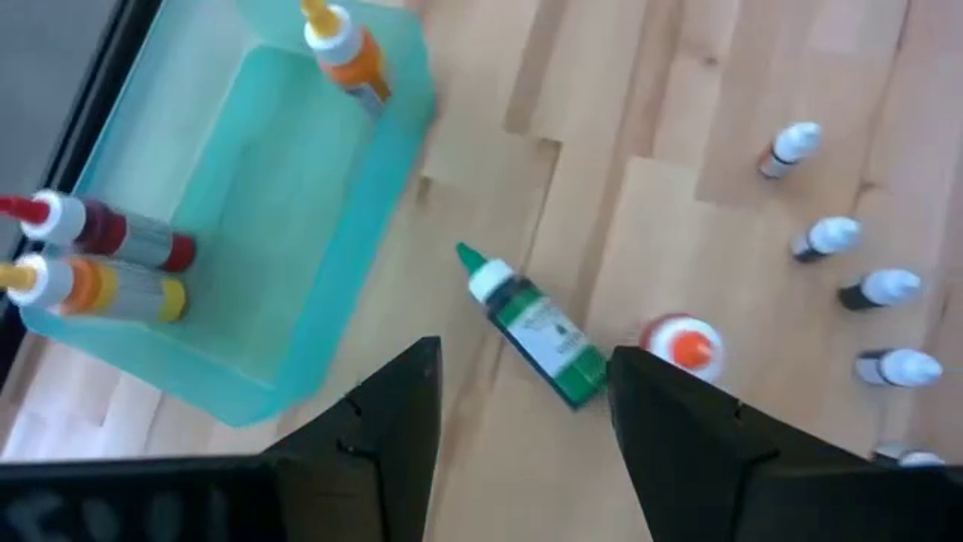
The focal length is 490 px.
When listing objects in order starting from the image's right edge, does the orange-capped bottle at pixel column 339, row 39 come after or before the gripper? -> after
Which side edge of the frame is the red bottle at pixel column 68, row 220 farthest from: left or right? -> right
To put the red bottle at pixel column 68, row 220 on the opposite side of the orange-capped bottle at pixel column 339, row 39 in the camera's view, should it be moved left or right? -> right
